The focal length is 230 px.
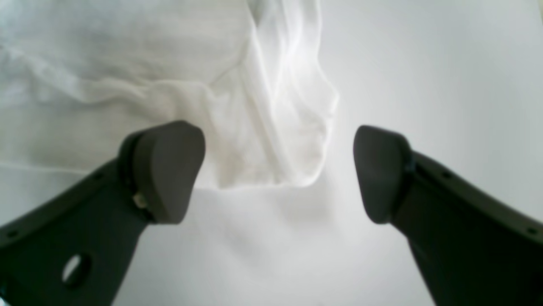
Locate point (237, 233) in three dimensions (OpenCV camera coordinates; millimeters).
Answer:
(-23, 53, 154)

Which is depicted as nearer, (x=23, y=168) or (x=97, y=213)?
(x=97, y=213)

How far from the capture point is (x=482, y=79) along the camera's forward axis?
170mm

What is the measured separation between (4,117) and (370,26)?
246 millimetres

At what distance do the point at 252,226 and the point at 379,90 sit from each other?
0.13 m

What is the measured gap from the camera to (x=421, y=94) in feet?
0.54

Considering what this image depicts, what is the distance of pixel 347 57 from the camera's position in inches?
6.35

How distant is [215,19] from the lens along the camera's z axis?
154 mm

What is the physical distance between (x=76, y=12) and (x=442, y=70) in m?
0.25

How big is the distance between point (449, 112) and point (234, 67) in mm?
155

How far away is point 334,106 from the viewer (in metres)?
0.16

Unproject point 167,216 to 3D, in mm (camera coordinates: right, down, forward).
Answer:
(-35, 21, 78)

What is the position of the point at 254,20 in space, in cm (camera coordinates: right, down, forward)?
(-1.2, -8.9, 15.6)

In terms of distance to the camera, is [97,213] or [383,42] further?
[383,42]

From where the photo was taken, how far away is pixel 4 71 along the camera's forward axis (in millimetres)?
144

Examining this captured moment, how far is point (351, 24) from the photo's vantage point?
0.16 m

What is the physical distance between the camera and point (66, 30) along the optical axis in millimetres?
147

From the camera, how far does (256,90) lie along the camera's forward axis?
0.484 ft

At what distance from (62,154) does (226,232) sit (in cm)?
11.3

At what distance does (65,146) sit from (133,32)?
0.08m

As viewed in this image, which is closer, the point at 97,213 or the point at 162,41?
the point at 97,213
